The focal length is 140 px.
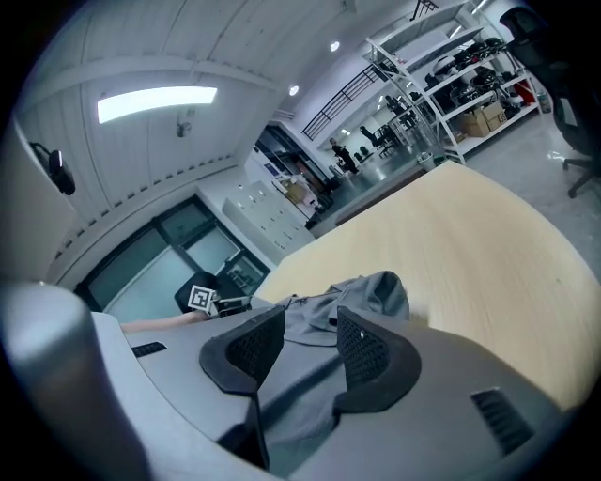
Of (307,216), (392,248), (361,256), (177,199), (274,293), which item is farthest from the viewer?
(307,216)

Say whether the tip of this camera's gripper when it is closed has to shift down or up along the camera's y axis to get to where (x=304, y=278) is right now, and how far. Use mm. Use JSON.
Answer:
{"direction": "down", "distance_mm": 93}

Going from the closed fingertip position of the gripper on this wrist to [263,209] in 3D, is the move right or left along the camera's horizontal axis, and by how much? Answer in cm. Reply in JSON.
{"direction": "left", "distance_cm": 76.7}

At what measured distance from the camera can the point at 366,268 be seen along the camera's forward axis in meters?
0.317

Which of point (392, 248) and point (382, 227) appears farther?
point (382, 227)

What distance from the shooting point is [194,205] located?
239.1 cm

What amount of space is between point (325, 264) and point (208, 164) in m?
3.219

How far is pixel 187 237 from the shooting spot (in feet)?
6.470

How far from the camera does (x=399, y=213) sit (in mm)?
366

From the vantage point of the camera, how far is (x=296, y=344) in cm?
23.7

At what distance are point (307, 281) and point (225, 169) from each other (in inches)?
131.55

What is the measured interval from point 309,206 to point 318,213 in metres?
0.350

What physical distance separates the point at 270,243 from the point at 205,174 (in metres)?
1.915

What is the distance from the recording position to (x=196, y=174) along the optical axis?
212.2 cm

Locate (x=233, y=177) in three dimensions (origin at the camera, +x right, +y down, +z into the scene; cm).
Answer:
(-164.3, -137.9, 277.2)

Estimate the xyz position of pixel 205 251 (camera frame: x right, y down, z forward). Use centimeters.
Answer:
(-180.7, 20.5, 217.6)

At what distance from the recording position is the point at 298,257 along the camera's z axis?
767 millimetres

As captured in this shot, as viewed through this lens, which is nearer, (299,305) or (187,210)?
(299,305)

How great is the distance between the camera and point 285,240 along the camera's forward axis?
7.968 feet

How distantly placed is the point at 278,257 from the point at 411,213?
2270 mm

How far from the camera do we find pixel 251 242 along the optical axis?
8.180ft

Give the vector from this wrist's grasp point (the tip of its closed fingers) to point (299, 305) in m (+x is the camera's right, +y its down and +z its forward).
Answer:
(-0.016, 0.116, 0.236)

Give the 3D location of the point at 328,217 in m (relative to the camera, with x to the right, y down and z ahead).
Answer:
(0.457, -0.500, 3.159)

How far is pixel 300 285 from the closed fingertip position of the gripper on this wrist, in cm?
40.7

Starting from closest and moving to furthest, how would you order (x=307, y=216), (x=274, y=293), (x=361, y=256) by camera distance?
(x=361, y=256)
(x=274, y=293)
(x=307, y=216)

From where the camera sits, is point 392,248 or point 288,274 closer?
point 392,248

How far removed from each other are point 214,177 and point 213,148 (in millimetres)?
563
